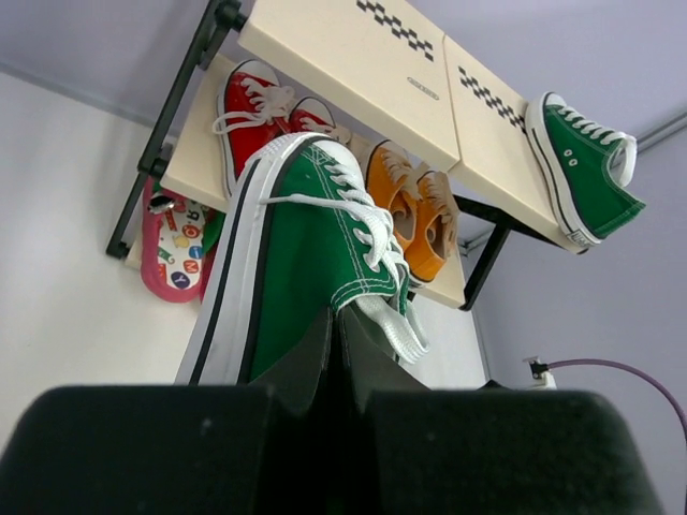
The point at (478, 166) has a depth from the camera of 43.2 cm.
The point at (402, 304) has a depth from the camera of 16.1 cm.
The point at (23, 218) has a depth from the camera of 56.2 cm.
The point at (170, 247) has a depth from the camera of 59.7 cm.
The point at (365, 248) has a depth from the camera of 16.2 cm.
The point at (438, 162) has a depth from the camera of 41.4 cm.
